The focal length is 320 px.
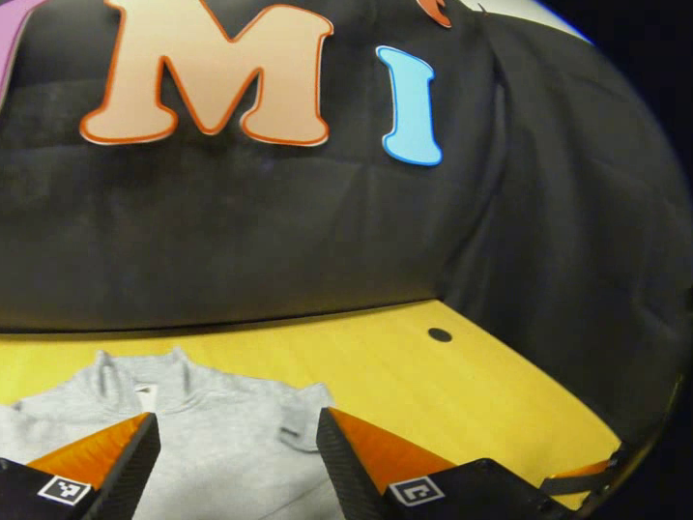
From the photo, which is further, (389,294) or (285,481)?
(389,294)

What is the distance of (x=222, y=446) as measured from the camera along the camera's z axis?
234mm

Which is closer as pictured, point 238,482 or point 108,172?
point 238,482

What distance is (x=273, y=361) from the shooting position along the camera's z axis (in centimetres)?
39.3

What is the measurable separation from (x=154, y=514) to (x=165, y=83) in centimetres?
50.8

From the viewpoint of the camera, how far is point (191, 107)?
294 millimetres

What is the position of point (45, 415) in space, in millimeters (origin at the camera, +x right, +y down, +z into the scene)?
(-301, 189, 167)

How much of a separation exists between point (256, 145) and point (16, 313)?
440 millimetres

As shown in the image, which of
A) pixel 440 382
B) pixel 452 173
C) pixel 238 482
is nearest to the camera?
pixel 238 482

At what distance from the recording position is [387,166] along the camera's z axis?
1.537 ft

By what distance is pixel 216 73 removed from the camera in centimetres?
29.2

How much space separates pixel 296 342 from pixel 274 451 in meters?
0.219

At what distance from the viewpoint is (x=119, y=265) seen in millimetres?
313

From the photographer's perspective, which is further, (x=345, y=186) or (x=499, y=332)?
(x=499, y=332)

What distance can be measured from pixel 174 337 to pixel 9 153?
0.383 m

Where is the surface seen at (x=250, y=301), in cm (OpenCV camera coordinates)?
(-13.9, 6.8, 43.2)

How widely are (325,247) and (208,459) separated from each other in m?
0.349

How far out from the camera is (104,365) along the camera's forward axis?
273 mm

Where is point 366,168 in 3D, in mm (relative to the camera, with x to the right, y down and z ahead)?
(38, -154, 453)

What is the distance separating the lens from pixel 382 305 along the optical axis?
618 mm

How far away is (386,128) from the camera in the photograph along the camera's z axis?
17.69 inches

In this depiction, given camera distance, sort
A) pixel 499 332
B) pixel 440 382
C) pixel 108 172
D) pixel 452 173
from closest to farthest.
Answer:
1. pixel 108 172
2. pixel 440 382
3. pixel 452 173
4. pixel 499 332

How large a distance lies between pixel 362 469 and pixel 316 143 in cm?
41.2
